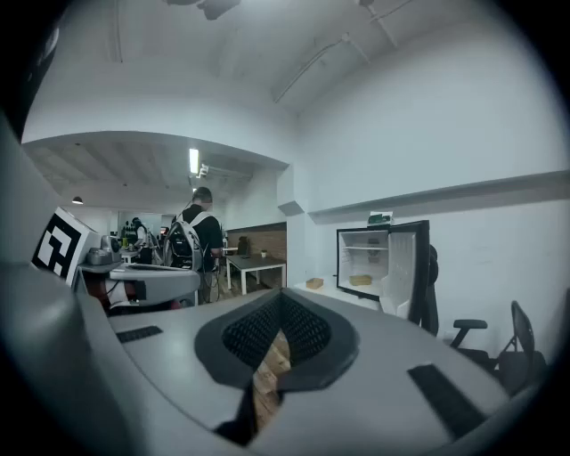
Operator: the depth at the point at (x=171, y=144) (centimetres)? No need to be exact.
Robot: 116 cm from the camera.
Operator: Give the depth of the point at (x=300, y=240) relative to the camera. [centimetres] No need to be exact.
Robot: That's 175 cm.
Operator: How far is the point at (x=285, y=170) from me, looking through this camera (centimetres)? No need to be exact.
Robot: Depth: 180 cm.
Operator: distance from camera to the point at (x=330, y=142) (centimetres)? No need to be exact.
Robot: It's 134 cm away.
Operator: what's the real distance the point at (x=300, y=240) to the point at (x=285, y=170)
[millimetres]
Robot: They're about 980 mm apart.
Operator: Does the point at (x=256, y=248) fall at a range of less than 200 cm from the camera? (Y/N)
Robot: N
